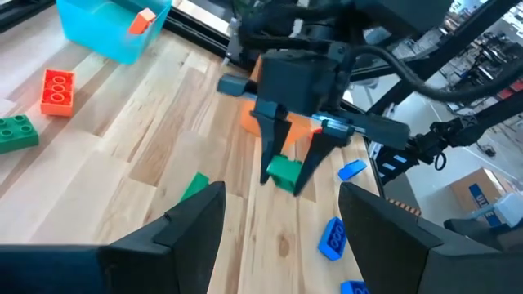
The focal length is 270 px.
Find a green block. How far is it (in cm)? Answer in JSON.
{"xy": [19, 135], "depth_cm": 29.1}
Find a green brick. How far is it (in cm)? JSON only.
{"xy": [198, 180], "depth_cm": 35.3}
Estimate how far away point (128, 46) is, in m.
0.44
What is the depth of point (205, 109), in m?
0.49
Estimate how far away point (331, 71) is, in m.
0.23
